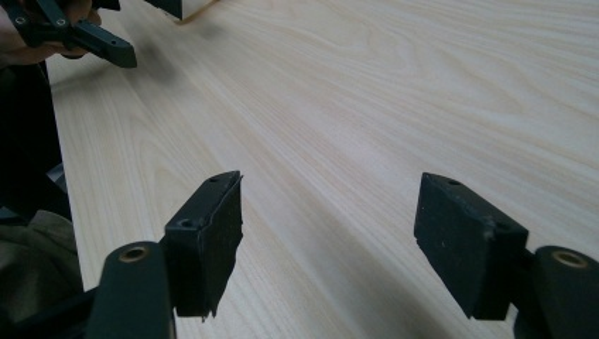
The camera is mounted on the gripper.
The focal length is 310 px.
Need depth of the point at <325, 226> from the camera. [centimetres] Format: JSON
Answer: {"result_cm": 15.1}
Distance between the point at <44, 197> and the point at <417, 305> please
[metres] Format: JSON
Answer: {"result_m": 0.557}
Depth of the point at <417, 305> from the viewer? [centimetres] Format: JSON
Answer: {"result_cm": 11.9}
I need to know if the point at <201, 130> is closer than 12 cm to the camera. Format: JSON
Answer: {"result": false}
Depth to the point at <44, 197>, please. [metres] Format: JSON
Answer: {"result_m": 0.466}
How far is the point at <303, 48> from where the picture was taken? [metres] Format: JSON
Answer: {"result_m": 0.244}
